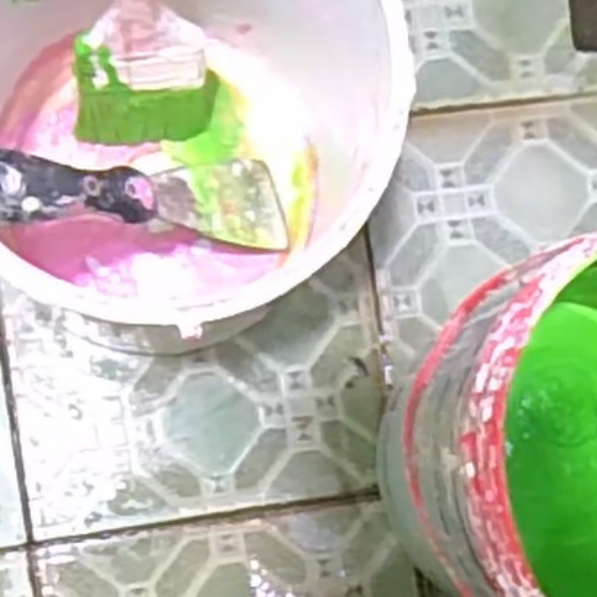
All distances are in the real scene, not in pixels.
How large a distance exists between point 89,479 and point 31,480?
31 mm

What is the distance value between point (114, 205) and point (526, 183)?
0.255m

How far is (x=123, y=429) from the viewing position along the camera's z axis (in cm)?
54.6

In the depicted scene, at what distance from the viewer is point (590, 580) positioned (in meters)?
0.551

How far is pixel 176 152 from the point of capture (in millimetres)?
570

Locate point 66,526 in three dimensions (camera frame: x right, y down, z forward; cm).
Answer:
(-12.3, 12.0, 53.4)

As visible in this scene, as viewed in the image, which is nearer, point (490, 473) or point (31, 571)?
point (490, 473)

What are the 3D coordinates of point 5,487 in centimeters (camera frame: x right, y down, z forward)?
(-15.5, 10.0, 53.3)

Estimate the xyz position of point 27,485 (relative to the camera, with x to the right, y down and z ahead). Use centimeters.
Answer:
(-14.3, 9.8, 53.3)

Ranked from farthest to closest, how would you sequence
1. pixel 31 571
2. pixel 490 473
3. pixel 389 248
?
pixel 389 248
pixel 31 571
pixel 490 473

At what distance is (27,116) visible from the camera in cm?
55.9

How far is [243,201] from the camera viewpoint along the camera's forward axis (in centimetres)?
53.7

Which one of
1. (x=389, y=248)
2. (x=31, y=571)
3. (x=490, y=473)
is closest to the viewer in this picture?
(x=490, y=473)

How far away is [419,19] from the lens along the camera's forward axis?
608 mm

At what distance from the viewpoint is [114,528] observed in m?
0.537

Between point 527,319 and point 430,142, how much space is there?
0.777ft

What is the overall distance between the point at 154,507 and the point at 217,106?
0.218m

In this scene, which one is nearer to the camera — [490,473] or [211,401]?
[490,473]

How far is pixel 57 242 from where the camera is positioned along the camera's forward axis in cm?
54.9

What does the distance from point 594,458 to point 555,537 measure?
1.87 inches

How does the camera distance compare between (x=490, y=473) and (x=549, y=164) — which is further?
(x=549, y=164)

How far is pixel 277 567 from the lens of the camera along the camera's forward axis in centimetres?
54.1

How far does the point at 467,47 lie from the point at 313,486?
261 mm
